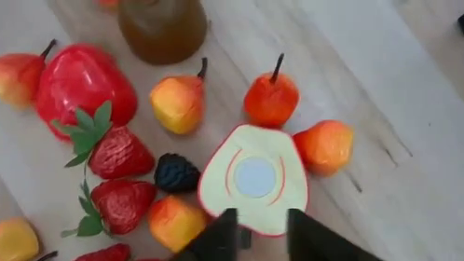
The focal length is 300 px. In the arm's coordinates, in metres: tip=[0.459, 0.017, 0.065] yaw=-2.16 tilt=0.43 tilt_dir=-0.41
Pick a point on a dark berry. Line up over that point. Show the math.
Dark berry: pixel (176, 176)
Where the gripper would land: (262, 212)
Gap right in the picture ≈ -0.047 m
Gap up in the picture ≈ 0.018 m
Picture right, in the arm's axes = (cos(yaw), sin(yaw)) = (cos(-2.16), sin(-2.16)) = (-0.556, -0.831)
Picture up, in the arm's axes = (-sin(yaw), cos(yaw)) = (0.831, -0.556)
Move = gap right × picture right + gap up × picture up = -0.047 × (-0.556, -0.831) + 0.018 × (0.831, -0.556) = (0.041, 0.029) m
Target = tip + move = (0.459, 0.017) + (0.041, 0.029) = (0.500, 0.046) m
Length of the move = √(0.041² + 0.029²) = 0.050 m
Lined up already (within 0.02 m)? 0.050 ≥ 0.02, so no
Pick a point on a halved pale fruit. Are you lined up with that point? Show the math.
Halved pale fruit: pixel (253, 178)
Where the gripper would land: (262, 212)
Gap right in the picture ≈ -0.005 m
Gap up in the picture ≈ 0.016 m
Picture right, in the arm's axes = (cos(yaw), sin(yaw)) = (cos(-2.16), sin(-2.16)) = (-0.556, -0.831)
Picture up, in the arm's axes = (-sin(yaw), cos(yaw)) = (0.831, -0.556)
Move = gap right × picture right + gap up × picture up = -0.005 × (-0.556, -0.831) + 0.016 × (0.831, -0.556) = (0.016, -0.005) m
Target = tip + move = (0.459, 0.017) + (0.016, -0.005) = (0.475, 0.012) m
Length of the move = √(0.016² + (-0.005)²) = 0.017 m
Lined up (within 0.02 m)? 0.017 < 0.02, so yes
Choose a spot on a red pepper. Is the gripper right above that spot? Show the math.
Red pepper: pixel (83, 80)
Where the gripper would land: (262, 212)
Gap right in the picture ≈ -0.100 m
Gap up in the picture ≈ 0.071 m
Picture right, in the arm's axes = (cos(yaw), sin(yaw)) = (cos(-2.16), sin(-2.16)) = (-0.556, -0.831)
Picture up, in the arm's axes = (-sin(yaw), cos(yaw)) = (0.831, -0.556)
Move = gap right × picture right + gap up × picture up = -0.100 × (-0.556, -0.831) + 0.071 × (0.831, -0.556) = (0.115, 0.044) m
Target = tip + move = (0.459, 0.017) + (0.115, 0.044) = (0.574, 0.061) m
Length of the move = √(0.115² + 0.044²) = 0.123 m
Lined up (within 0.02 m)? 0.123 ≥ 0.02, so no
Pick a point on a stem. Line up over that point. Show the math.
Stem: pixel (276, 73)
Where the gripper would land: (262, 212)
Gap right in the picture ≈ 0.007 m
Gap up in the picture ≈ 0.066 m
Picture right, in the arm's axes = (cos(yaw), sin(yaw)) = (cos(-2.16), sin(-2.16)) = (-0.556, -0.831)
Picture up, in the arm's axes = (-sin(yaw), cos(yaw)) = (0.831, -0.556)
Move = gap right × picture right + gap up × picture up = 0.007 × (-0.556, -0.831) + 0.066 × (0.831, -0.556) = (0.051, -0.043) m
Target = tip + move = (0.459, 0.017) + (0.051, -0.043) = (0.510, -0.026) m
Length of the move = √(0.051² + (-0.043)²) = 0.067 m
Lined up already (within 0.02 m)? 0.067 ≥ 0.02, so no
